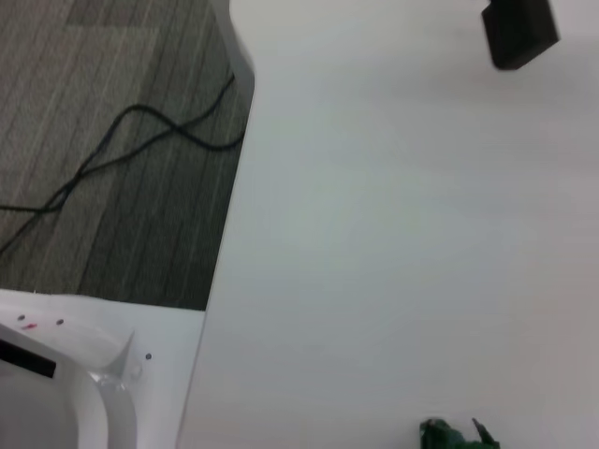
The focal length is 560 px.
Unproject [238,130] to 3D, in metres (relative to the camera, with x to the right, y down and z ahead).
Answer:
(-0.137, -0.194, 1.150)

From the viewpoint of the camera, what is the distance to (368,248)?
236mm

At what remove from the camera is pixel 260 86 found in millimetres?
278

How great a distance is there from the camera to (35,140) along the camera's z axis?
3.899 feet

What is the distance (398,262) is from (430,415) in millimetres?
60

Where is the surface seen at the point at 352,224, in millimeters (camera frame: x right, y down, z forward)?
(20, 0, 242)

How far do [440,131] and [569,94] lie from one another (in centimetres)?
6.1

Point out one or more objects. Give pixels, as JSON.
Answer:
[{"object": "black cable", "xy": [141, 139]}]

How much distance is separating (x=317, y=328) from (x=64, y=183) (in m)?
1.042

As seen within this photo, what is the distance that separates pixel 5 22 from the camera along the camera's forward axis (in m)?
1.340

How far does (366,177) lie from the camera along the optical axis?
251 millimetres

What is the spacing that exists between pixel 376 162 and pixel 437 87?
1.94 inches

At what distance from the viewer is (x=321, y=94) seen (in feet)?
0.894

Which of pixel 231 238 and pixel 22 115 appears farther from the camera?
pixel 22 115

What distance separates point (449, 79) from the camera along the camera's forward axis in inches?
10.57

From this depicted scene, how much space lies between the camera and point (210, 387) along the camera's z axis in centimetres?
21.9

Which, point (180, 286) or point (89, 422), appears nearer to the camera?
point (89, 422)

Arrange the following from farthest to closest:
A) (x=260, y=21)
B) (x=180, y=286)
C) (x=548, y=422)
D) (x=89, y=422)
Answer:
1. (x=180, y=286)
2. (x=89, y=422)
3. (x=260, y=21)
4. (x=548, y=422)
